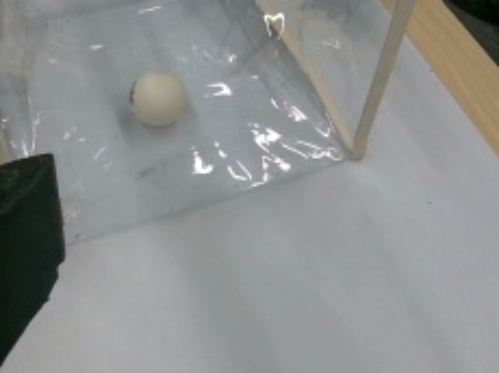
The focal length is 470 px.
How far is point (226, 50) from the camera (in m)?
0.41
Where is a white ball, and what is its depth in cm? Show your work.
Pixel: (157, 94)
Edge pixels: (131, 98), (185, 98)
Size in the image = 185 - 131 = 54 px
Actual size: about 4.0 cm
Depth = focal length * actual size / size in the image = 470 * 4.0 / 54 = 34.8 cm
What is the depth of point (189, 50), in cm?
40.1
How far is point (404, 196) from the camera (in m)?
0.35
